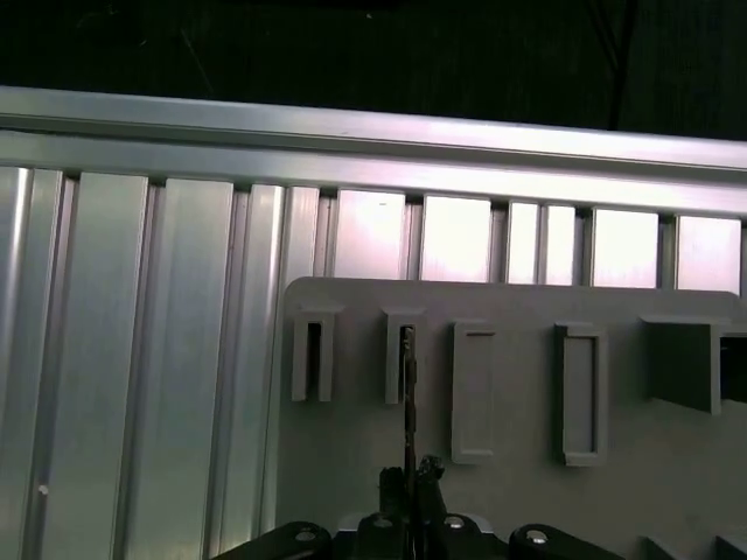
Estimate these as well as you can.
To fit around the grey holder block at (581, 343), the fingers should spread 1.9 cm.
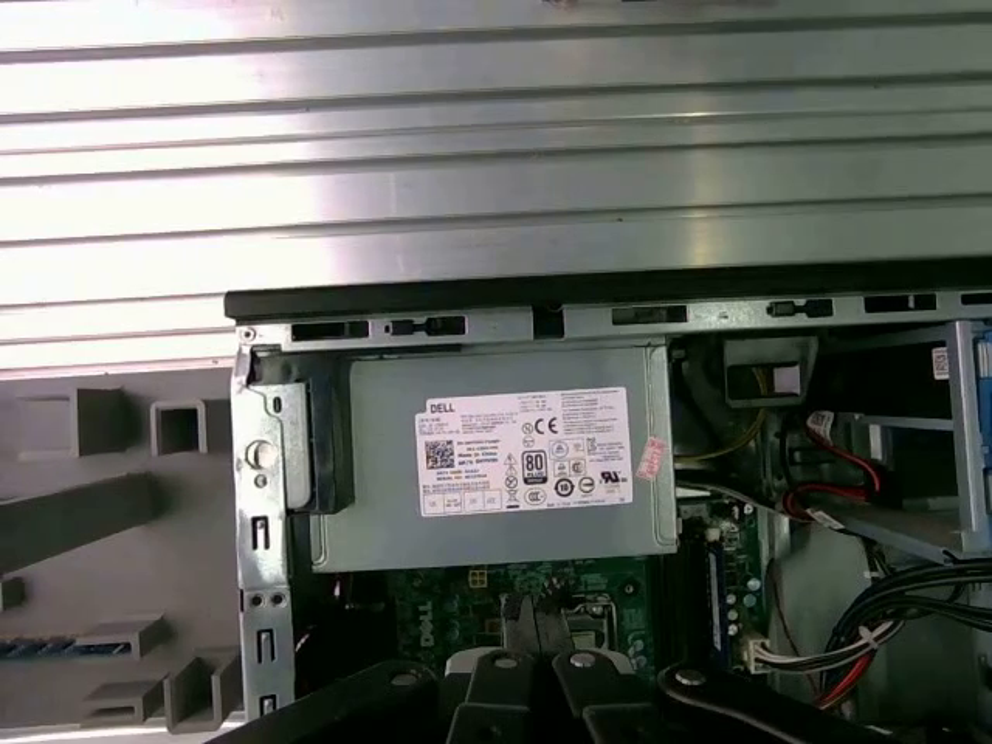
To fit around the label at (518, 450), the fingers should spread 4.2 cm.
